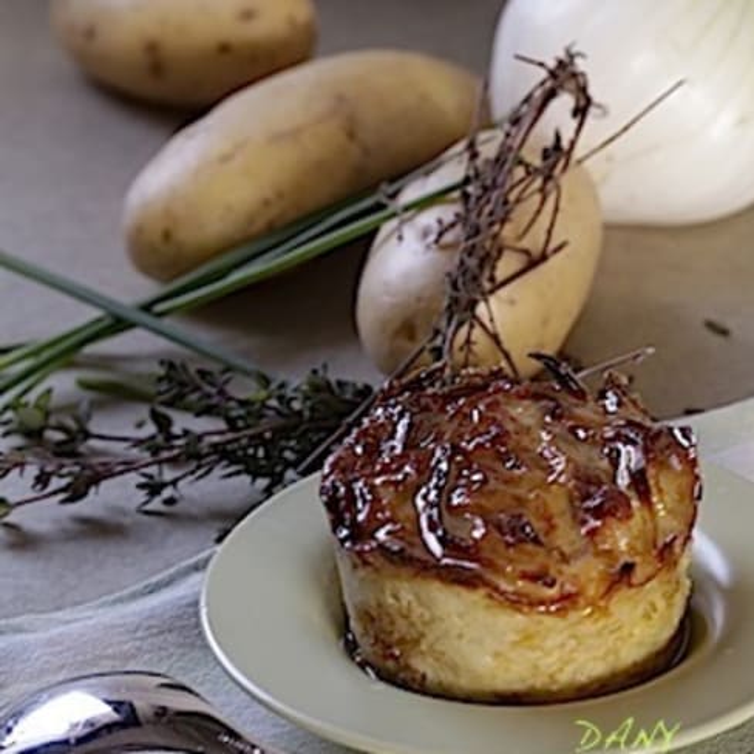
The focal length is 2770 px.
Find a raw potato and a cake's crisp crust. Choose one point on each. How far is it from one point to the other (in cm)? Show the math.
Raw potato: pixel (292, 152), depth ~ 74.8 cm
Cake's crisp crust: pixel (516, 490), depth ~ 52.5 cm
Offset across the image ~ 10.2 cm
Depth offset = 74.8 - 52.5 = 22.3 cm
Distance = sqrt(offset across the image**2 + depth offset**2) = sqrt(10.2**2 + 22.3**2) = 24.5 cm
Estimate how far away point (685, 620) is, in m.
0.539
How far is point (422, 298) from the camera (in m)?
0.666
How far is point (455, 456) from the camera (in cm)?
53.3
